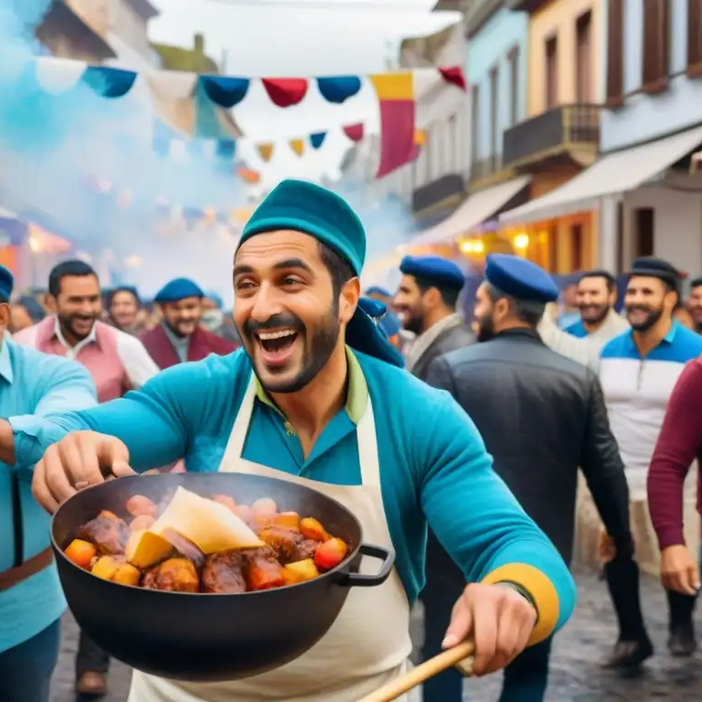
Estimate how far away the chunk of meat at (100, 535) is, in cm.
167.9
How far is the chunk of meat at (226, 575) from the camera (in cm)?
152.4
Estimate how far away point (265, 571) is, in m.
1.53
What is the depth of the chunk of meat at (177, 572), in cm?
149.7
